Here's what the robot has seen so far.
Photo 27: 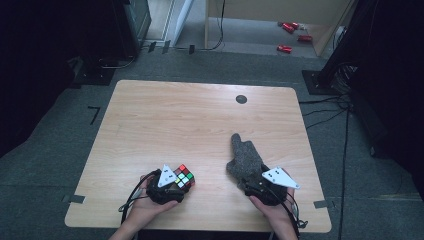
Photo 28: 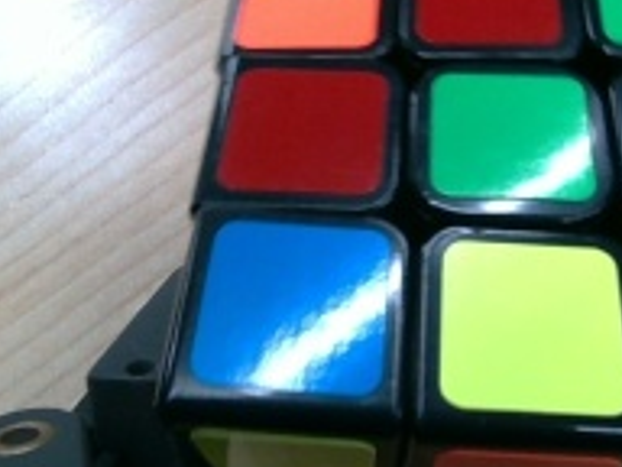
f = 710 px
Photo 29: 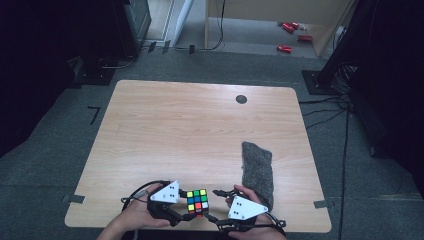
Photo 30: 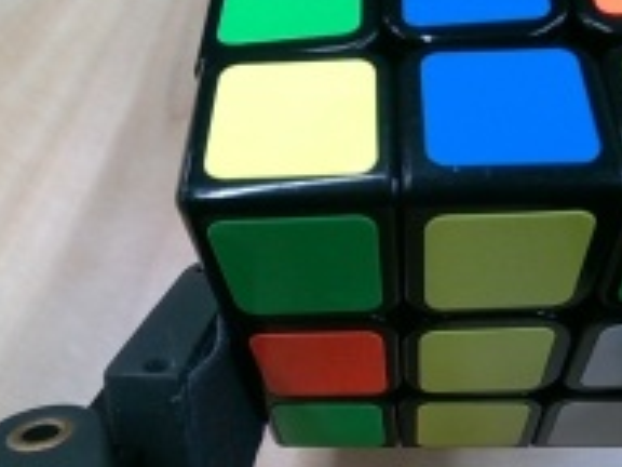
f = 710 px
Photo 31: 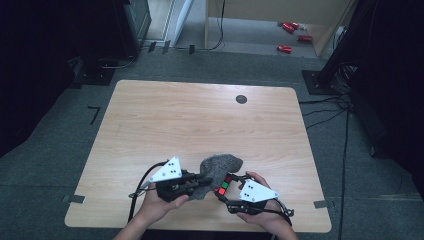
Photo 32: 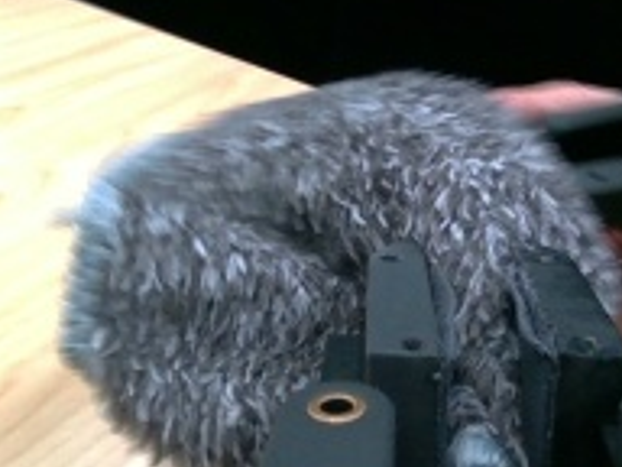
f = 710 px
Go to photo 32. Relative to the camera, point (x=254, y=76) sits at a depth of five hundred thirty-nine millimetres.
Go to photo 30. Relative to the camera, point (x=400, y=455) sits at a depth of one hundred thirty-five millimetres.
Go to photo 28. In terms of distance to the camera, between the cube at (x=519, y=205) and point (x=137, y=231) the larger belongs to point (x=137, y=231).
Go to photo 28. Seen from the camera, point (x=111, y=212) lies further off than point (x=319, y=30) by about fifty-nine millimetres.
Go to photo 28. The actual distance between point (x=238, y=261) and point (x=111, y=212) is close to seventy-eight millimetres.
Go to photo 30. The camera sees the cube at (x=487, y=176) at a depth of fifty-eight millimetres.
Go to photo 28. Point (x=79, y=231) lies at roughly one hundred thirty-four millimetres from the camera.
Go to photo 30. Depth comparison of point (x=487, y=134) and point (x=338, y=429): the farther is point (x=338, y=429).
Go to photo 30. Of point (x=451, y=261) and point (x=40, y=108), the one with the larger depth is point (x=40, y=108).
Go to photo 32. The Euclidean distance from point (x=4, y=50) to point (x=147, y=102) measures one hundred ten millimetres.
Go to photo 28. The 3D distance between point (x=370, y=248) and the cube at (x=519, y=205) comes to fourteen millimetres.
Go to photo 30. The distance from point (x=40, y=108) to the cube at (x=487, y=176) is one hundred fifty-eight millimetres.
